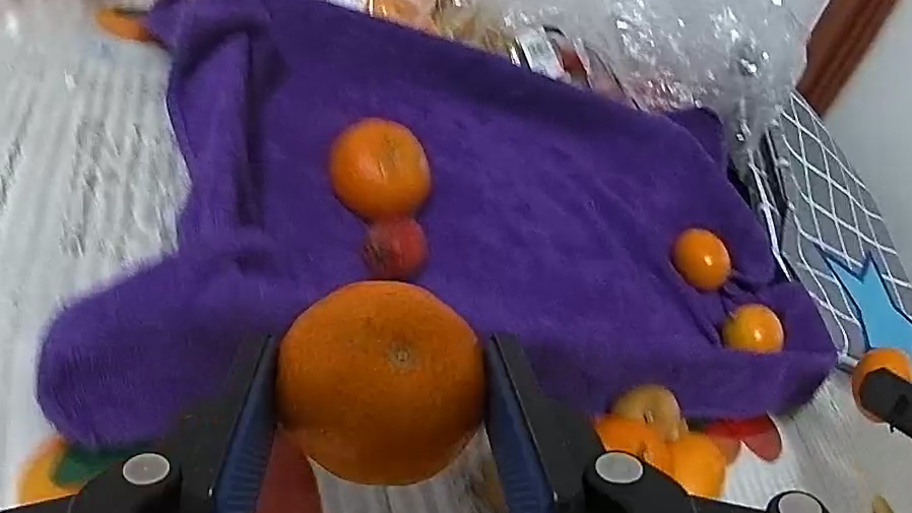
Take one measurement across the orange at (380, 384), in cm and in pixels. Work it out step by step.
Actual span ≈ 3.8 cm
Edges: (380, 281), (380, 484)
Apparent span = 484 − 281 = 203 px
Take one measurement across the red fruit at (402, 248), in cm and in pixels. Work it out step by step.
Actual span ≈ 2.3 cm
Edges: (363, 248), (426, 248)
Apparent span = 426 − 363 = 63 px
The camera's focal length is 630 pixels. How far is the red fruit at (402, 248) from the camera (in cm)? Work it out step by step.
Distance from the camera = focal length × actual span / apparent span = 630 × 2.3 / 63 = 23.0 cm
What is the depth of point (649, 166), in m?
0.40
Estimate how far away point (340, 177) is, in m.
0.24
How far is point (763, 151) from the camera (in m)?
0.45
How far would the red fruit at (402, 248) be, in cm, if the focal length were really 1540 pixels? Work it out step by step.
Distance from the camera = focal length × actual span / apparent span = 1540 × 2.3 / 63 = 56.2 cm
